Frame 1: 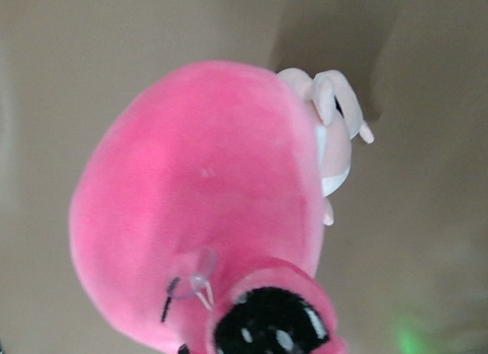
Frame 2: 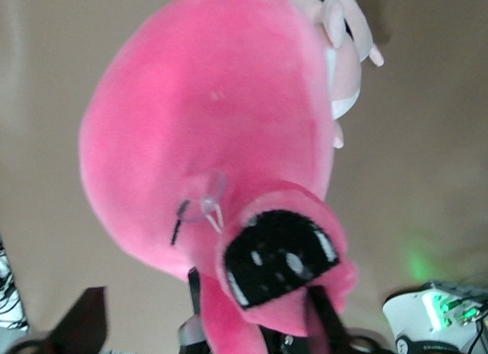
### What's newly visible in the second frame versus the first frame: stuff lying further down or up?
down

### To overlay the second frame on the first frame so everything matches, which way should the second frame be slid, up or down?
down

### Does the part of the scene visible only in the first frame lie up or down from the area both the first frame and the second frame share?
up

